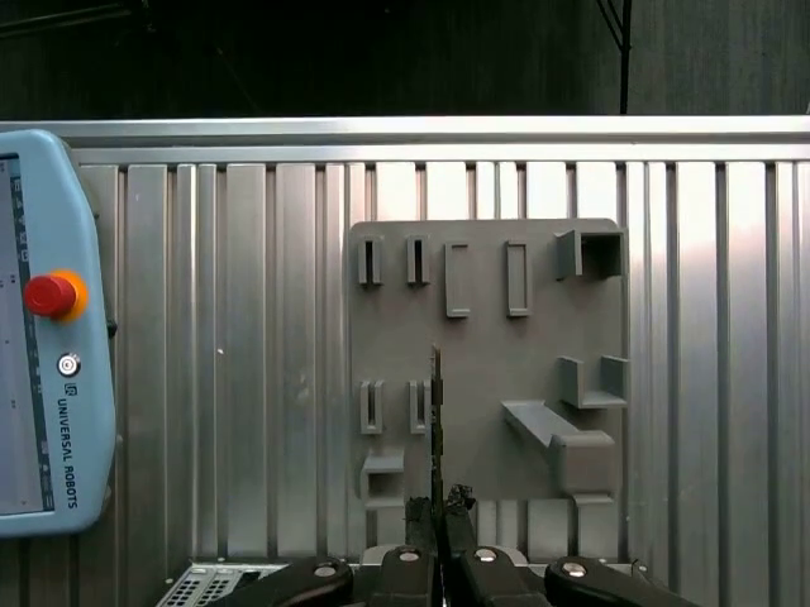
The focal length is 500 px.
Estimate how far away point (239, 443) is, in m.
0.393
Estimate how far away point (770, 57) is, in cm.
119.8
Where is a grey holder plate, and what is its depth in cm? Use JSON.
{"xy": [489, 367], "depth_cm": 38.6}
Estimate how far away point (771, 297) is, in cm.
39.2
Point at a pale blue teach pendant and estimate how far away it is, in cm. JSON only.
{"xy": [46, 342], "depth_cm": 35.4}
